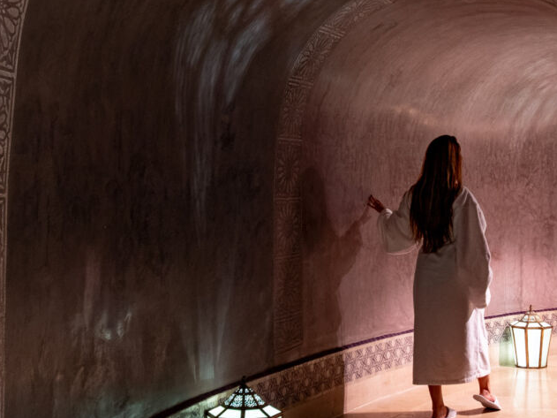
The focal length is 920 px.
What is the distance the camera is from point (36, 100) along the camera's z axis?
3.10m

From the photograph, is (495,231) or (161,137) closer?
(161,137)

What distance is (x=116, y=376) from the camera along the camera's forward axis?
3885 mm

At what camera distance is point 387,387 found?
6895mm

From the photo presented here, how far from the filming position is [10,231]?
9.71 feet

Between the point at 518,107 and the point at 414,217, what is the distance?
2977mm

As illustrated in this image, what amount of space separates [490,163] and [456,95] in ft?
3.40

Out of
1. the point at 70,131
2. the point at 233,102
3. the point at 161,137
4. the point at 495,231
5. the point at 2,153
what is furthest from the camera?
the point at 495,231

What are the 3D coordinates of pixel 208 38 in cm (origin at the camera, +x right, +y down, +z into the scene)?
(-34, -84, 453)

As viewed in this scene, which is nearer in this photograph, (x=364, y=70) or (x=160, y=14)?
(x=160, y=14)

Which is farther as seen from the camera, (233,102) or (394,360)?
(394,360)

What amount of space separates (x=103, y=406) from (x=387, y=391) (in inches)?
140

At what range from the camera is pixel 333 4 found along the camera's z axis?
544cm

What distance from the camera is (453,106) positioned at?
304 inches

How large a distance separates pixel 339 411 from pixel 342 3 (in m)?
2.74

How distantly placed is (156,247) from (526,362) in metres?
4.97

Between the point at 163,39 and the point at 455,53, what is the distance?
3.51 m

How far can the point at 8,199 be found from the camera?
293 cm

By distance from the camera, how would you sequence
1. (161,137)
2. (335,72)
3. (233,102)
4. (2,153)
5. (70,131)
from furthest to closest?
(335,72) > (233,102) > (161,137) > (70,131) > (2,153)

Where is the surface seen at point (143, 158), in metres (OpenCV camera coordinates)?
(-0.60, -0.22, 4.07)

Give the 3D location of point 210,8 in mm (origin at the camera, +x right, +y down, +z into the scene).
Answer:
(-323, -953, 4387)

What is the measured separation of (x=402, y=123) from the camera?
7198 millimetres

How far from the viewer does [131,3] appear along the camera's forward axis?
368 centimetres
